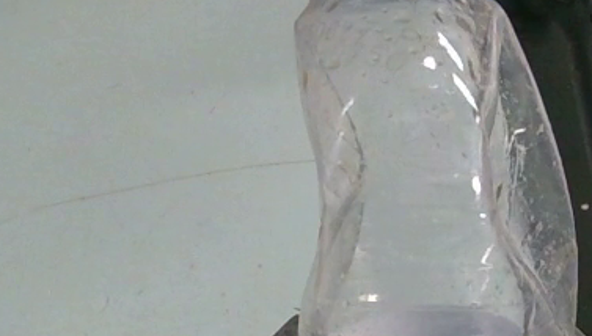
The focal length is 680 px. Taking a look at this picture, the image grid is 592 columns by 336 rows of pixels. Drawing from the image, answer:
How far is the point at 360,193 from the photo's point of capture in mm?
98

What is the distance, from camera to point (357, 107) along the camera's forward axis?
100 mm

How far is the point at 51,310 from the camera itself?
0.415m

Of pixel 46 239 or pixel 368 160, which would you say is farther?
pixel 46 239

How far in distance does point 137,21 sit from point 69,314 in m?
0.186

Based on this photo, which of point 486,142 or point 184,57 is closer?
point 486,142

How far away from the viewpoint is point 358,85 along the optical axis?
10.0cm

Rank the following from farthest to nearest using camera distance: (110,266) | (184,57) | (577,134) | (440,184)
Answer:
(184,57)
(110,266)
(577,134)
(440,184)

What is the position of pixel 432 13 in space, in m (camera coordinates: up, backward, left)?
(0.022, -0.099, -0.020)

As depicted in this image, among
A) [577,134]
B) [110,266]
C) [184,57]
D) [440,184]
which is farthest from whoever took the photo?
[184,57]

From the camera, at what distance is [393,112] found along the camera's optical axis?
0.321ft

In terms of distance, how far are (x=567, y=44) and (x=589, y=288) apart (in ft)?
0.503

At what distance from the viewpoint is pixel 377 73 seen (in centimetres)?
9.9

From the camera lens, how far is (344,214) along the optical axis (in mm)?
99

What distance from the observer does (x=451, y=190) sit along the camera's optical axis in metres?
0.094

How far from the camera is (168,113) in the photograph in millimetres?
442

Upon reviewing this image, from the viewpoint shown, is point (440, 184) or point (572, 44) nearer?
point (440, 184)

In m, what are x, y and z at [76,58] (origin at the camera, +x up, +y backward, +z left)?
(0.065, -0.466, 0.131)

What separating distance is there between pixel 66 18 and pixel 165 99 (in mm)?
87

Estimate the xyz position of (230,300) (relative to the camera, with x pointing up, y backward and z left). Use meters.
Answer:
(-0.076, -0.397, 0.036)

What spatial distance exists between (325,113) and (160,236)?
32.8cm

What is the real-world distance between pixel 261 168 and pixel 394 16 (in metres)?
0.322

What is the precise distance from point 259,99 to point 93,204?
0.378ft
